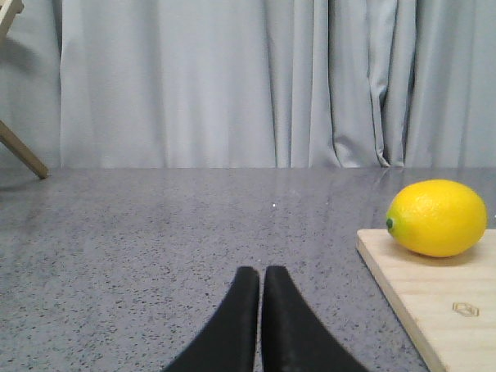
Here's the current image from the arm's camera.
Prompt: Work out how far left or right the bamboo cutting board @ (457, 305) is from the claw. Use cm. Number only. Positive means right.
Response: +14

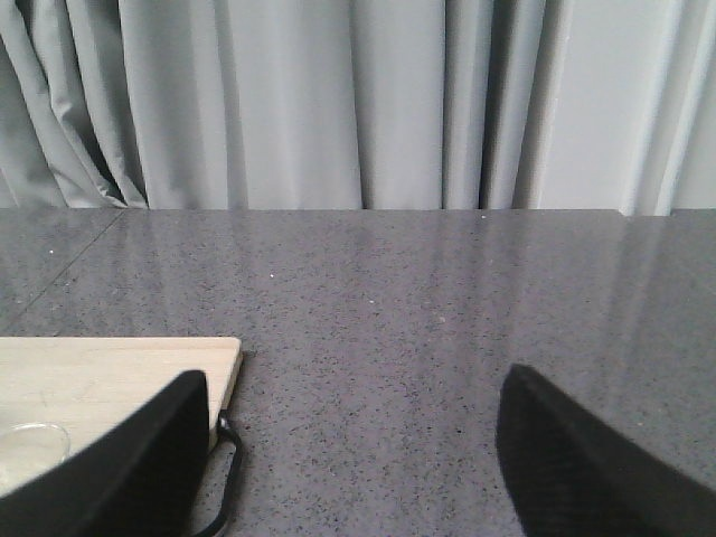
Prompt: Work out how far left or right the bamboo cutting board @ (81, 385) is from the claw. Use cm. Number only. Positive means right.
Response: -20

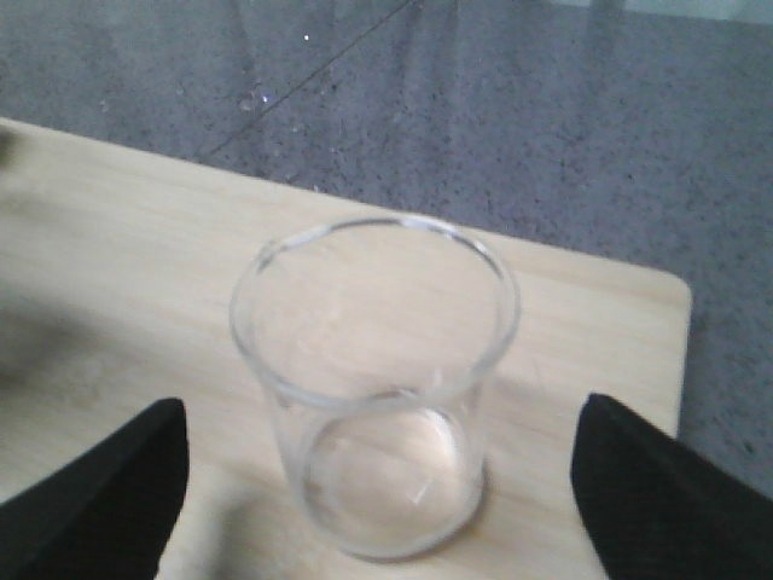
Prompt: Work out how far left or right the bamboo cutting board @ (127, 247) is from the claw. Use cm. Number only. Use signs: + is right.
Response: -9

